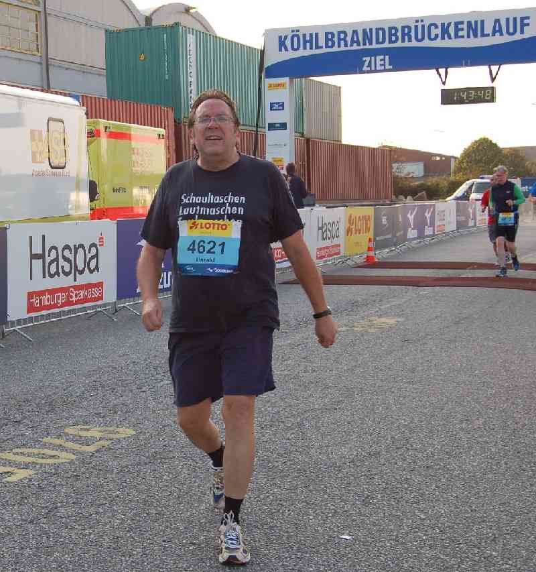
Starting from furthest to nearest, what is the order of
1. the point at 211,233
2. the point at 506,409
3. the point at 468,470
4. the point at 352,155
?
1. the point at 352,155
2. the point at 506,409
3. the point at 468,470
4. the point at 211,233

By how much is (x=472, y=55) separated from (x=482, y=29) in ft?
2.35

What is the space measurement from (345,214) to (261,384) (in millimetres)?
16007

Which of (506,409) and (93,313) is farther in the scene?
(93,313)

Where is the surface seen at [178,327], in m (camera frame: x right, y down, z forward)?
(-0.37, 0.17, 4.04)

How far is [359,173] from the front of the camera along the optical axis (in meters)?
49.2

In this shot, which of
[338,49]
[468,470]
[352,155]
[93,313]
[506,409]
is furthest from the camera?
[352,155]

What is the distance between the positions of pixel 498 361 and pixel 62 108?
827 cm

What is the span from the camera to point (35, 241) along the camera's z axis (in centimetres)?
1039

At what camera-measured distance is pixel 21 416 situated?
654 centimetres

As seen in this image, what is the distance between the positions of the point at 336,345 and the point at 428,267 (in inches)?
382

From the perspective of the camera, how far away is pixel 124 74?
36000mm

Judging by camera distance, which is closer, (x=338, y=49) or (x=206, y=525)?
(x=206, y=525)

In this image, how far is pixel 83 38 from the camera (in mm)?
49594

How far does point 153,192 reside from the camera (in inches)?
784

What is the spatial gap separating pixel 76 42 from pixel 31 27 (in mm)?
3966

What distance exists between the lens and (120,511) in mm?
4469

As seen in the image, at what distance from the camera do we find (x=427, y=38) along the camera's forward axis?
25656 millimetres

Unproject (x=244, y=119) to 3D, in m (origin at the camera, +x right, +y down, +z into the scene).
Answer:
(-0.96, -6.91, 40.28)

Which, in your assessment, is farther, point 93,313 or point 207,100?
point 93,313

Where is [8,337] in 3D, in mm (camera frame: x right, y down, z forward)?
(-2758, 548, 10289)

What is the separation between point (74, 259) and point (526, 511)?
7.54 meters

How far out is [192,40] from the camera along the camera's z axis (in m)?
35.3
